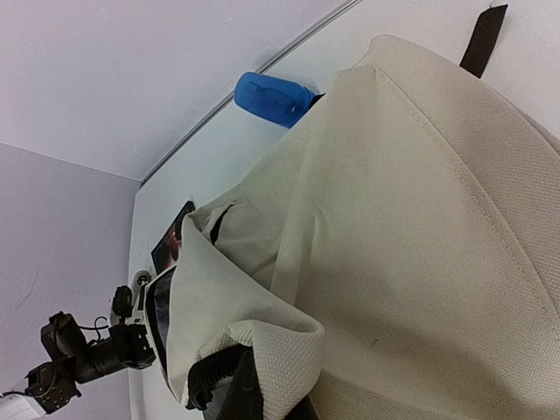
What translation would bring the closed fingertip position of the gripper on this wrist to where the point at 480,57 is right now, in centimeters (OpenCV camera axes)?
(18.2, -18.8, 10.7)

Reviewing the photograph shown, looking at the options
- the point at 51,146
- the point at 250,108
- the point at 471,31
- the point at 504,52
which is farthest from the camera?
the point at 51,146

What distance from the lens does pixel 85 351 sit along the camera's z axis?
1.268 ft

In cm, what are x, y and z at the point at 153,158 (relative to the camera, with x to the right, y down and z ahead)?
(-32.0, -13.8, 75.4)

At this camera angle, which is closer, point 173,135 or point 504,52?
point 504,52

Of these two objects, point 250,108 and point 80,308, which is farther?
point 80,308

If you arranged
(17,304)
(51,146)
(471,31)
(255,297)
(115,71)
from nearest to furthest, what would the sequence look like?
1. (255,297)
2. (471,31)
3. (115,71)
4. (17,304)
5. (51,146)

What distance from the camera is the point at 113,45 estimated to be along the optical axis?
40.6cm

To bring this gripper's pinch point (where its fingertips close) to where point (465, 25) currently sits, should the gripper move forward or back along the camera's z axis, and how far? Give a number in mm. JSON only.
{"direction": "forward", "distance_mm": 119}

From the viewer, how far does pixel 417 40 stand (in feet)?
0.828

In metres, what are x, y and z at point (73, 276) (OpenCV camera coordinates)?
(-0.524, 0.171, 0.656)

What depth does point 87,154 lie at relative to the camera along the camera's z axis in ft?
2.288

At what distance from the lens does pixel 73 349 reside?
1.207 ft

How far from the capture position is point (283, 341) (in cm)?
8.6

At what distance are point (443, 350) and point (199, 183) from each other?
1.557 ft

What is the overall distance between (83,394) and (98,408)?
0.055 meters

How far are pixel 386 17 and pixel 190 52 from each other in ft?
1.048

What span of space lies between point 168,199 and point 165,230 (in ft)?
0.238

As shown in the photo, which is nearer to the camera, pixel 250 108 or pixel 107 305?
pixel 250 108

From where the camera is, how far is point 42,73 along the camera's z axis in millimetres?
419

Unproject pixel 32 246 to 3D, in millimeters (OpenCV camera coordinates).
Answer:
(-617, 91, 599)

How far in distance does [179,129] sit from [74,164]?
37.2cm

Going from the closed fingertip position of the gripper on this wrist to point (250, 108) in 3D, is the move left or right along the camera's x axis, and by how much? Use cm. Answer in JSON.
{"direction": "left", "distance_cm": 3.3}

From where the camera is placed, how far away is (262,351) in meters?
0.081

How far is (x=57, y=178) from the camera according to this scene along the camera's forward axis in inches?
27.33

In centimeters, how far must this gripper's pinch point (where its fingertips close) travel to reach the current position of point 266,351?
1.7
